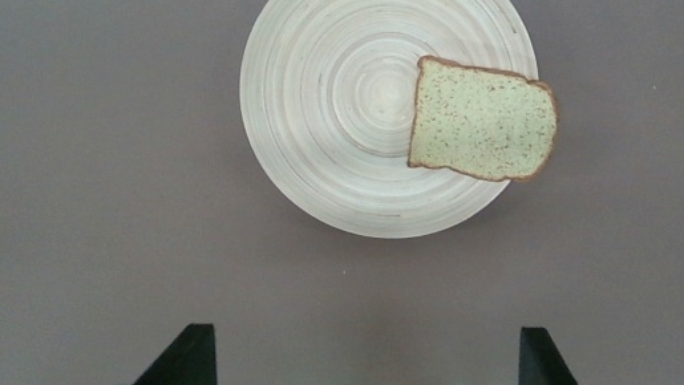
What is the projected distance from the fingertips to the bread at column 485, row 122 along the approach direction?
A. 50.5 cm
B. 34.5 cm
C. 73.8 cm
B
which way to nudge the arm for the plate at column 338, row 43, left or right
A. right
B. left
B
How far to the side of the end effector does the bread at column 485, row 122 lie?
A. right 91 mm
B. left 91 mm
A
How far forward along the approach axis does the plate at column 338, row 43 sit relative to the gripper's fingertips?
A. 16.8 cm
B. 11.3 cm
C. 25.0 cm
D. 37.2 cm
D
